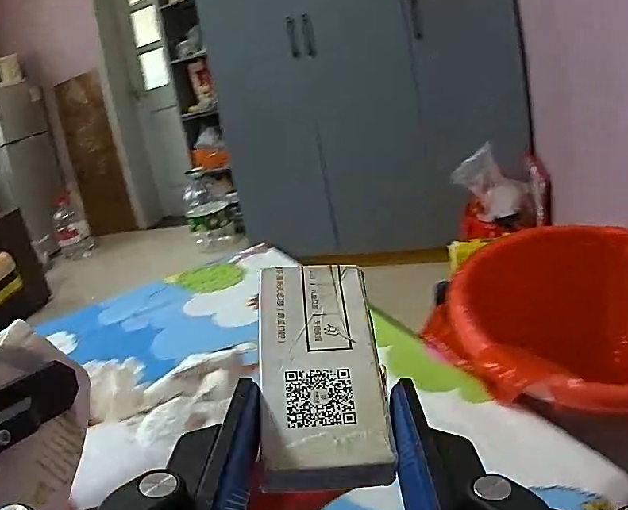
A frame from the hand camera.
Between the spot at x=259, y=143 and the spot at x=124, y=158, the lens is nearest to the spot at x=259, y=143.
Between the spot at x=344, y=118 and the spot at x=19, y=235, the lens is nearest to the spot at x=344, y=118.
Between the spot at x=397, y=269 and the spot at x=349, y=373, the lens is nearest to the spot at x=349, y=373.
The segment joining the spot at x=397, y=269 and the spot at x=349, y=373 has a length of 6 feet.
